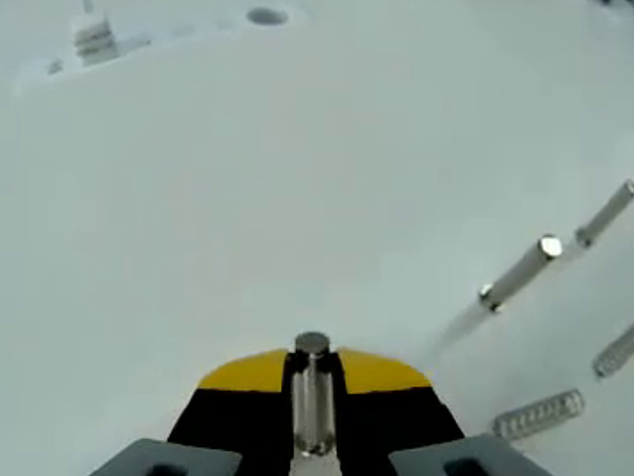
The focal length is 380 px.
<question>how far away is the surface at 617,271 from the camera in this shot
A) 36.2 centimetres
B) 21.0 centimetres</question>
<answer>B) 21.0 centimetres</answer>
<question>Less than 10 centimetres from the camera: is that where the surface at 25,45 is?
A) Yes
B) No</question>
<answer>B) No</answer>
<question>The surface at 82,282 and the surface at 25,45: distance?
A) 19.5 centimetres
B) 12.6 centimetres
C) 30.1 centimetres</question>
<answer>C) 30.1 centimetres</answer>
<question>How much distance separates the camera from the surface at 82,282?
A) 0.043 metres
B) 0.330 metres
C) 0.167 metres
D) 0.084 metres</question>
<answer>C) 0.167 metres</answer>
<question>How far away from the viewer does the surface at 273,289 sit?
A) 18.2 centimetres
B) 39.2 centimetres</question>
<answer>A) 18.2 centimetres</answer>
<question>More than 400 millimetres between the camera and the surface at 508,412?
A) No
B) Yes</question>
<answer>A) No</answer>
